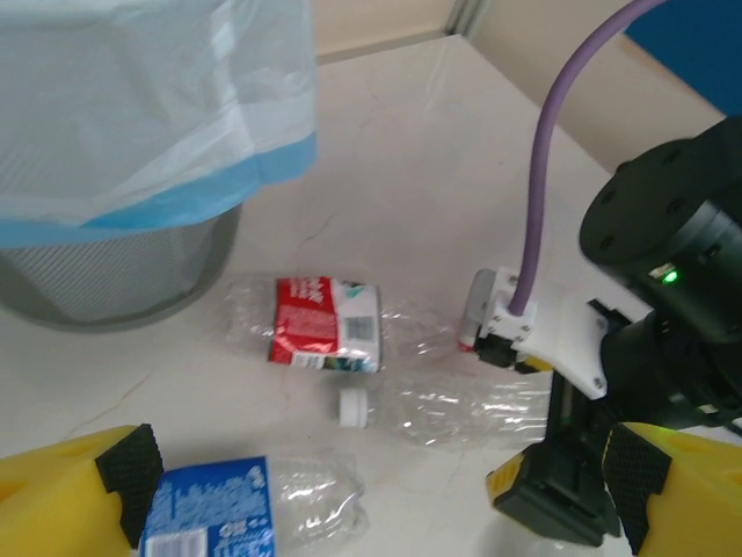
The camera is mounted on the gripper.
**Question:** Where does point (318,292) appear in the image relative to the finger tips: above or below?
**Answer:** Above.

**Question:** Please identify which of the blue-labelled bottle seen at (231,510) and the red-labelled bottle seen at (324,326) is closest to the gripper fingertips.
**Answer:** The blue-labelled bottle.

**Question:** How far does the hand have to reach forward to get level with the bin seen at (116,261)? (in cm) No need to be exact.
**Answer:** Roughly 21 cm.

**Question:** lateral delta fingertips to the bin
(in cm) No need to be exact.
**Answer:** Left by 17 cm.

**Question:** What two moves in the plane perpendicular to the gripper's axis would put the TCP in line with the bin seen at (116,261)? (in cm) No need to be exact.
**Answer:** Left by 17 cm, then down by 5 cm.

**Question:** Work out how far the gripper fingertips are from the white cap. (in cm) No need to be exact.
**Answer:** Roughly 26 cm.

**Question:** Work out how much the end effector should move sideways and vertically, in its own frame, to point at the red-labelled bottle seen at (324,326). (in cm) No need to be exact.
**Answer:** Left by 4 cm, then down by 12 cm.

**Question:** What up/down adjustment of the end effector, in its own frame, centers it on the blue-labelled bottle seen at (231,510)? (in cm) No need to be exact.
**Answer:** Down by 18 cm.

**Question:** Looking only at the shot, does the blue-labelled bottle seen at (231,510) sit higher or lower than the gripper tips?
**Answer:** Lower.

